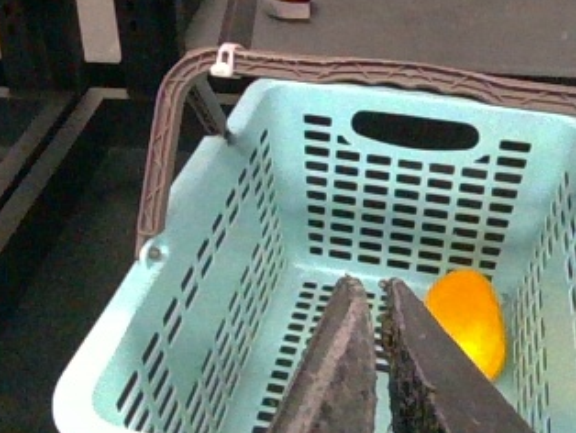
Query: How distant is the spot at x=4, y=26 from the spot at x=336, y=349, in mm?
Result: Approximately 861 millimeters
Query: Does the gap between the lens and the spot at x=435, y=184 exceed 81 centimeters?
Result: No
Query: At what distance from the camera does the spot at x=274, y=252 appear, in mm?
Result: Approximately 658 millimeters
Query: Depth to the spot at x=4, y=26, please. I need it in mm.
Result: Approximately 839 millimeters
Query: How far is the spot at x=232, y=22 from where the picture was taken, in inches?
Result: Approximately 45.1 inches
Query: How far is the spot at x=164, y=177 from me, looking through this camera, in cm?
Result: Approximately 42.6 centimeters
